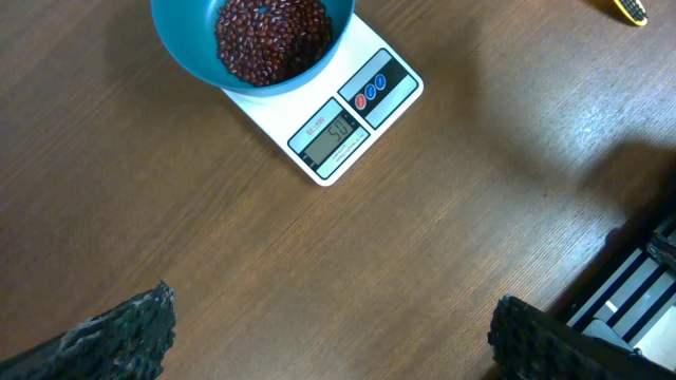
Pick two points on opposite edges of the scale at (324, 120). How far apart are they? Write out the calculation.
Real size: about 15.2 cm
Opposite edges: (274, 141), (378, 37)
Size in the image = sqrt((378 - 274)^2 + (141 - 37)^2) = 147 px
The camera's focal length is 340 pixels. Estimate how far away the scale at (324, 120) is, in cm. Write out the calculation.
Depth = focal length * real size / size in the image = 340 * 15.2 / 147 = 35.2 cm
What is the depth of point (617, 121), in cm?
36.3
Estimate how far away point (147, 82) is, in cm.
37.9
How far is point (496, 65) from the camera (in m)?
0.371
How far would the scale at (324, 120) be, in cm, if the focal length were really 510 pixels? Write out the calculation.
Depth = focal length * real size / size in the image = 510 * 15.2 / 147 = 52.7 cm
